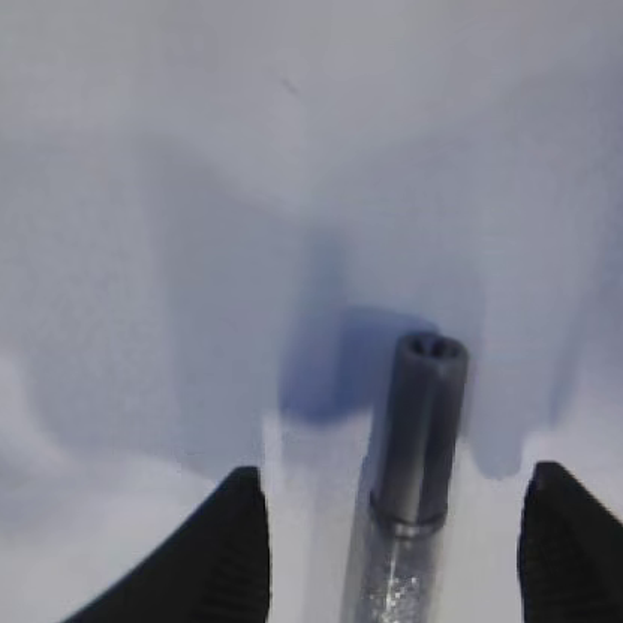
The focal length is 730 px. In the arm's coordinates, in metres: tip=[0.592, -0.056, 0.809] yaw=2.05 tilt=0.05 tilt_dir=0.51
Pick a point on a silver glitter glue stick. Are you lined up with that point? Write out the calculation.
Silver glitter glue stick: pixel (393, 557)
Spot straight below the gripper: (391, 483)
Gap right in the picture ≈ 0.000 m
Gap up in the picture ≈ -0.016 m
Picture right, in the arm's axes = (cos(yaw), sin(yaw)) = (cos(2.05), sin(2.05)) = (-0.461, 0.887)
Picture up, in the arm's axes = (-sin(yaw), cos(yaw)) = (-0.887, -0.461)
Move = gap right × picture right + gap up × picture up = 0.000 × (-0.461, 0.887) + (-0.016) × (-0.887, -0.461) = (0.014, 0.007) m
Goal = tip + move = (0.592, -0.056) + (0.014, 0.007) = (0.606, -0.049) m
Length of the move = √(0.014² + 0.007²) = 0.016 m
Lined up (within 0.02 m)? 0.016 < 0.02, so yes
